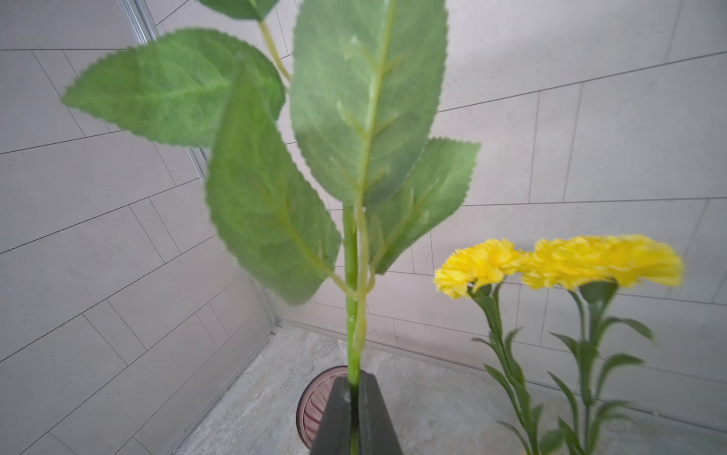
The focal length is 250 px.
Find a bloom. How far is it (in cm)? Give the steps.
Pixel: (571, 262)
Edge pixels: (600, 236), (602, 280)
Size in pixels = √((602 − 600)² + (280 − 236)²) = 44 px
Actual size ≈ 2.6 cm
Distance from the camera = focal length × actual size ÷ size in pixels = 250 × 2.6 ÷ 44 = 14.8 cm
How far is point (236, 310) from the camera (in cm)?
72.9
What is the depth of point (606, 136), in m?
0.278
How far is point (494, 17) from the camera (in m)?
0.272
